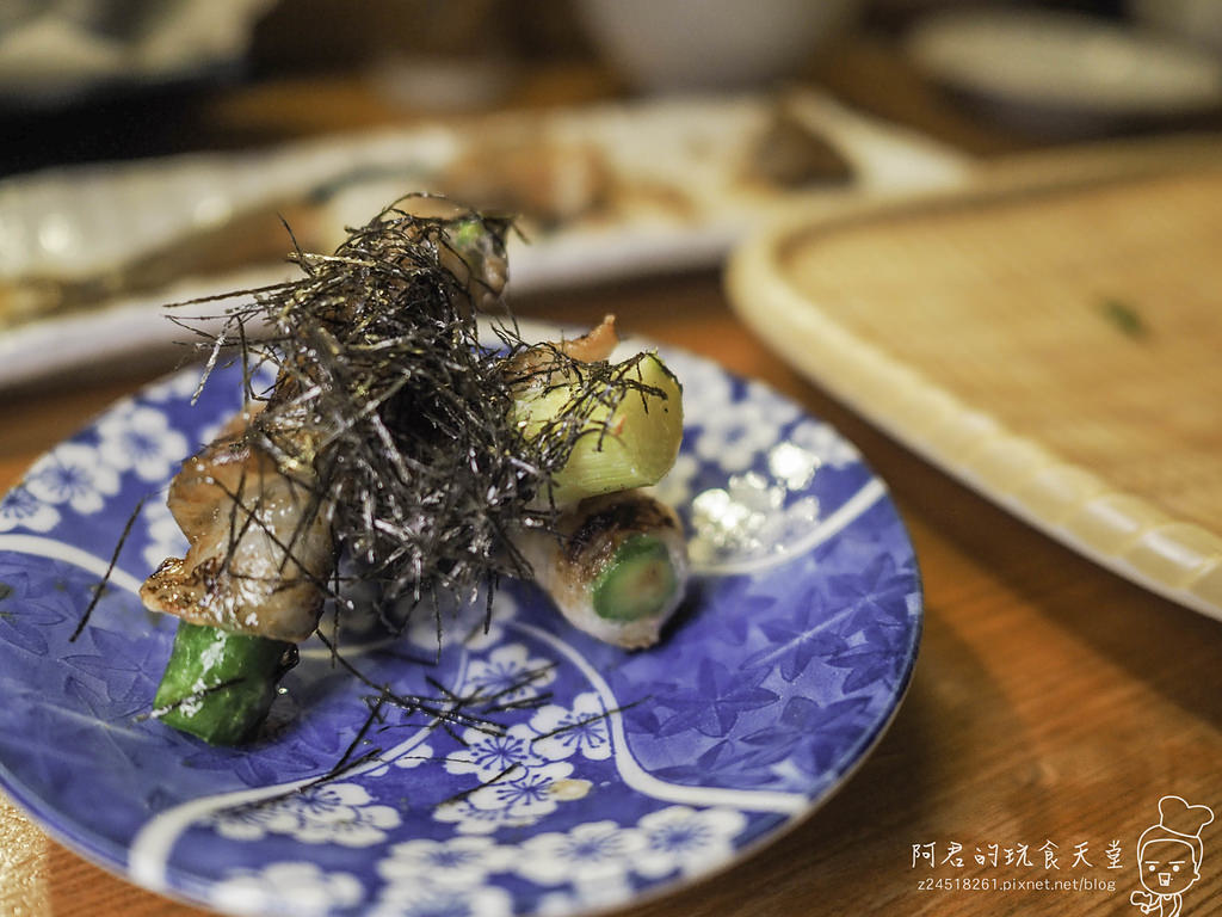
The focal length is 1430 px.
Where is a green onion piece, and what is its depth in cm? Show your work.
Pixel: (616, 436)
Edge pixels: (554, 477), (682, 411)
Size in the image = √((682 − 554)² + (477 − 411)²) = 144 px
Actual size ≈ 2.3 cm
Distance = focal length × actual size / size in the image = 1430 × 2.3 / 144 = 22.8 cm
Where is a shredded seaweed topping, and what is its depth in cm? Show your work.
Pixel: (407, 401)
Edge pixels: (329, 254), (503, 573)
Size in the image = √((503 − 329)² + (573 − 254)²) = 363 px
Actual size ≈ 5.8 cm
Distance = focal length × actual size / size in the image = 1430 × 5.8 / 363 = 22.8 cm
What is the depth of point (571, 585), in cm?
23.7
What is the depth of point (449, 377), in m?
0.228
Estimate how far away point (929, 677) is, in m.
0.256
